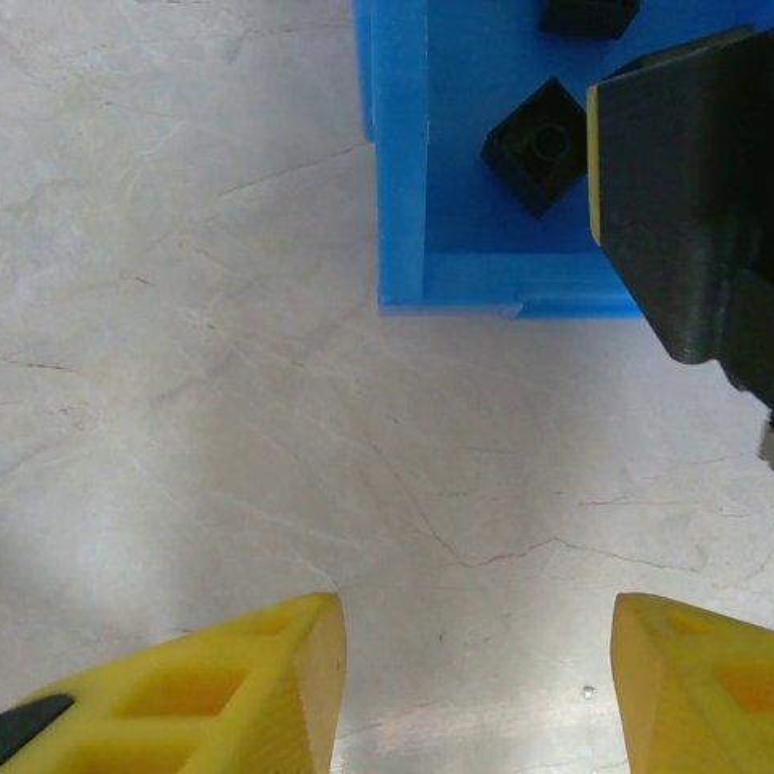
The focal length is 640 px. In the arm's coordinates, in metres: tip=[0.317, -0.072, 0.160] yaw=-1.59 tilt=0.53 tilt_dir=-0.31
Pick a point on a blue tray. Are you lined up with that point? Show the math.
Blue tray: pixel (447, 65)
Going straight down, the gripper lands at: (412, 506)
Error right in the picture ≈ 0.013 m
Error up in the picture ≈ 0.161 m
Picture right, in the arm's axes = (cos(yaw), sin(yaw)) = (cos(-1.59), sin(-1.59)) = (-0.019, -1.000)
Picture up, in the arm's axes = (-sin(yaw), cos(yaw)) = (1.000, -0.019)
Move = error right · picture right + error up · picture up = 0.013 · (-0.019, -1.000) + 0.161 · (1.000, -0.019) = (0.161, -0.016) m
Goal = tip + move = (0.317, -0.072) + (0.161, -0.016) = (0.478, -0.088) m
Distance to move = √(0.161² + (-0.016)²) = 0.162 m
Lined up (within 0.02 m)? 0.162 ≥ 0.02, so no
